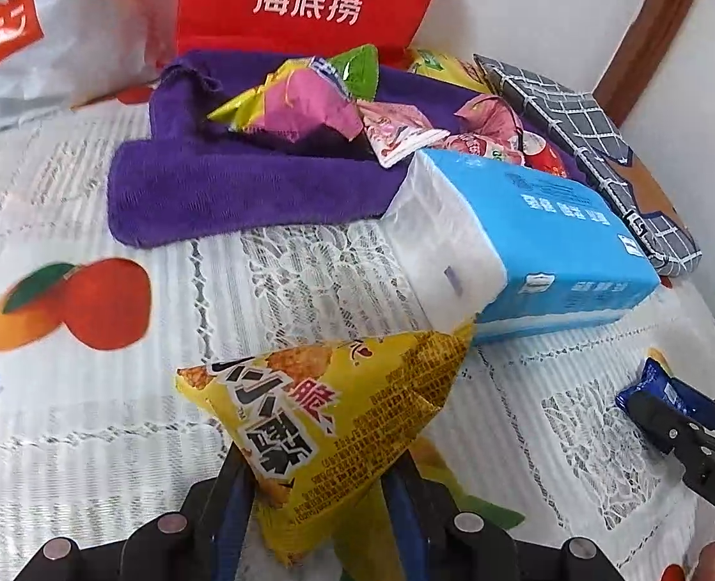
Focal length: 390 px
| farther item, the spot at (122, 227) vs the spot at (317, 29) | the spot at (317, 29) |
| farther item, the spot at (74, 208) vs the spot at (140, 334) | the spot at (74, 208) |
| farther item, the spot at (353, 303) vs the spot at (40, 478) | the spot at (353, 303) |
